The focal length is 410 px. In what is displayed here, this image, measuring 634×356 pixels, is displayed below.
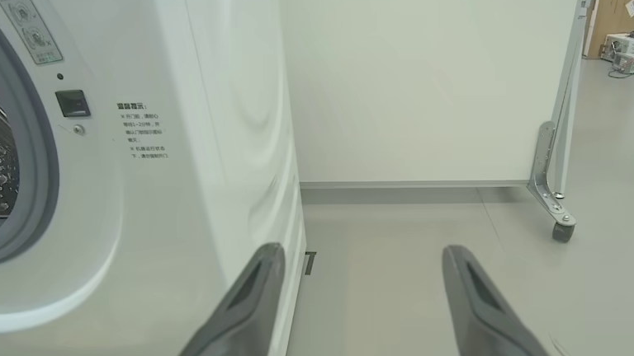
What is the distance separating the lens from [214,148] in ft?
1.17

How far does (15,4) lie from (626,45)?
9.899 ft

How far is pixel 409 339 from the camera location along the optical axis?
0.65 meters

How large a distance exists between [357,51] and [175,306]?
2.174 ft

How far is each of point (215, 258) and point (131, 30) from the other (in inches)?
7.53

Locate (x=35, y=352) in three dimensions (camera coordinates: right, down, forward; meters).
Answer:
(-0.308, 0.191, 0.444)

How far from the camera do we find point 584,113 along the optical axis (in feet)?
5.31

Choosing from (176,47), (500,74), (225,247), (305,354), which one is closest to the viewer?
(176,47)

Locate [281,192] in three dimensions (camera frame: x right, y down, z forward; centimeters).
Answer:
(-5.4, 2.2, 62.6)

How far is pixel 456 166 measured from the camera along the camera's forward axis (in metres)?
0.98

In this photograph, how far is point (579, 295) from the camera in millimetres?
706

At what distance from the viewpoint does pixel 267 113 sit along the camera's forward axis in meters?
0.57

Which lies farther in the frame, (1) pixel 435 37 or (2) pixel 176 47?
(1) pixel 435 37

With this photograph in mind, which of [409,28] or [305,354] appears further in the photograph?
[409,28]

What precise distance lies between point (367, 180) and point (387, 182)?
50mm

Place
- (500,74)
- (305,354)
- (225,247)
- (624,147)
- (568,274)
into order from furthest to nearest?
1. (624,147)
2. (500,74)
3. (568,274)
4. (305,354)
5. (225,247)

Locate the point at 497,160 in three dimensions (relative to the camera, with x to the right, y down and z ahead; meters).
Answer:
(0.435, -0.044, 0.966)

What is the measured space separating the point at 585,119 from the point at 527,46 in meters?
0.93

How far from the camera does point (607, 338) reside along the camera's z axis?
61.3 cm

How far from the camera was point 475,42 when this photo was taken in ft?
2.80

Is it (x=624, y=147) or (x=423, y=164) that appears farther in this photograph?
(x=624, y=147)

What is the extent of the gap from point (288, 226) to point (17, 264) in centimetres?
37.5

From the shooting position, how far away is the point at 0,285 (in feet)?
1.40
